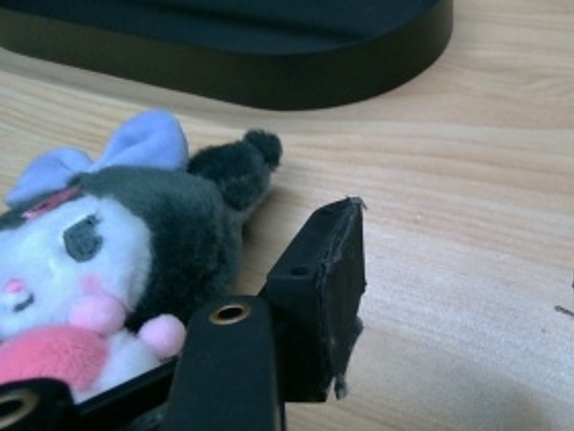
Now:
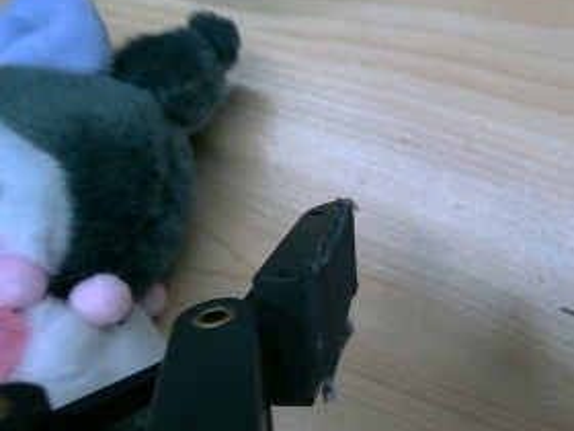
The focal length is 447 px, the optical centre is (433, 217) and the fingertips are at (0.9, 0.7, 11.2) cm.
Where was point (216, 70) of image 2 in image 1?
[263, 169]
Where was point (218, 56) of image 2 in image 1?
[265, 159]
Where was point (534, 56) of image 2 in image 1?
[521, 151]
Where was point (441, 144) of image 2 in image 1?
[447, 223]
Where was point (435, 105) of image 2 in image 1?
[440, 193]
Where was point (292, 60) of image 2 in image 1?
[322, 166]
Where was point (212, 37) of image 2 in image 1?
[261, 147]
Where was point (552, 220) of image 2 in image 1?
[547, 278]
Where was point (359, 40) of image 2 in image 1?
[376, 148]
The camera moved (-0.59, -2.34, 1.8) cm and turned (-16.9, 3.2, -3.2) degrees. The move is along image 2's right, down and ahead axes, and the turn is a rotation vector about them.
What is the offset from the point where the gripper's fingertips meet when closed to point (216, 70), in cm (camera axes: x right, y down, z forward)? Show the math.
Same point in image 1: (263, 169)
Lens distortion: small
Corrected for the turn = (263, 169) rotated by (16.9, -3.2, 3.2) degrees = (225, 12)
Disparity in y = 12 − 70 = -58 px
Pixels from centre = 12 − 217 = -205 px
Depth = (focal length × move down − pixels from centre × move ahead) / disparity = (447 × (-2.34) − (-205) × 1.8) / (-58) = (-1045.98 − (-369)) / (-58) = -676.98 / (-58) = 11.7 cm
Right of the camera = (x − centre x) × depth / focal length = (216 − 433) × 11.7 / 447 = -5.7 cm
Down from the camera = (y − centre y) × depth / focal length = (70 − 217) × 11.7 / 447 = -3.8 cm
Offset = (right, down, depth) − fingertips = (-5.7, -3.8, 11.7) − (0.9, 0.7, 11.2) = (-6.6, -4.5, 0.5) cm
Between the fingers? no
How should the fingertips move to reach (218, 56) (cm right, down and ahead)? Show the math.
Same point in image 1: (265, 159)
Lens distortion: small
Corrected for the turn = (265, 159) rotated by (16.9, -3.2, 3.2) degrees = (226, 0)
Disparity in y = 0 − 56 = -56 px
Pixels from centre = 0 − 217 = -217 px
Depth = (focal length × move down − pixels from centre × move ahead) / disparity = (447 × (-2.34) − (-217) × 1.8) / (-56) = (-1045.98 − (-390.6)) / (-56) = -655.38 / (-56) = 11.7 cm
Right of the camera = (x − centre x) × depth / focal length = (218 − 433) × 11.7 / 447 = -5.6 cm
Down from the camera = (y − centre y) × depth / focal length = (56 − 217) × 11.7 / 447 = -4.2 cm
Offset = (right, down, depth) − fingertips = (-5.6, -4.2, 11.7) − (0.9, 0.7, 11.2) = (-6.5, -4.9, 0.5) cm
Between the fingers? no
